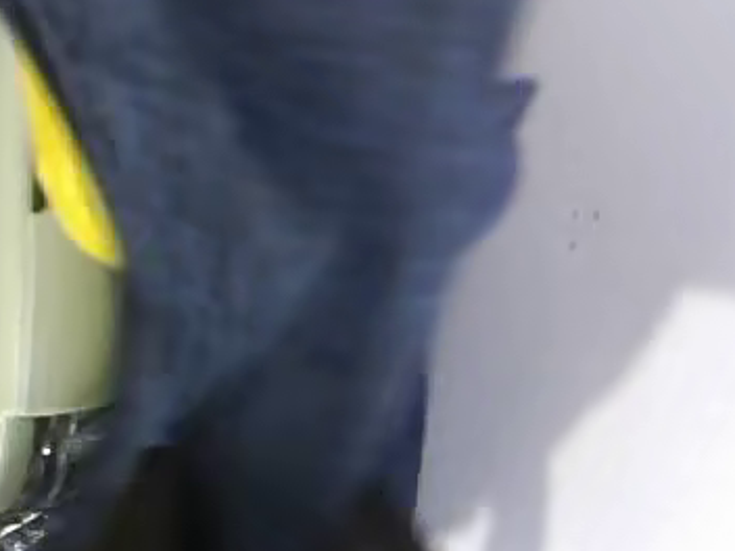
Q: Tell me if the spot at pixel column 631, row 159 is farther away than the spot at pixel column 485, row 380.
A: nope
Q: Could you check if the spot at pixel column 612, row 412 is closer to the camera than 0.26 meters?
A: yep
Q: distance camera the spot at pixel column 577, row 63
In meters, please.
A: Around 0.144 meters.
Q: Tell me the distance between the camera and the spot at pixel column 656, row 249. In meters, please.
A: Estimated at 0.141 meters.
Q: what depth is the spot at pixel column 614, row 506 at
In meters, please.
A: It's 0.151 meters away.
Q: Give the depth of the spot at pixel column 495, row 401 relative to the camera. In meters, please.
A: Around 0.163 meters.
Q: What distance is there between the spot at pixel column 612, row 412 and the spot at pixel column 656, row 249 (meters)?
A: My estimate is 0.025 meters.
